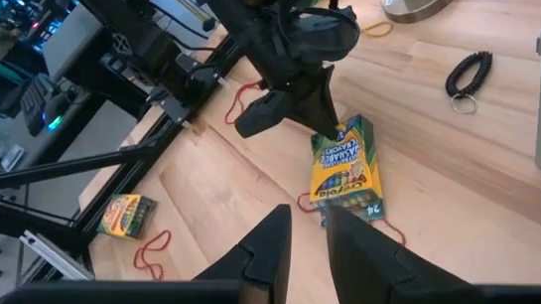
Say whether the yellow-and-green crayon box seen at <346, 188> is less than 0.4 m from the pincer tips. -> Yes
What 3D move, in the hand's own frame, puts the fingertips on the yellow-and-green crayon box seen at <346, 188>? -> 0.053 m to the right / 0.082 m down / 0.196 m forward
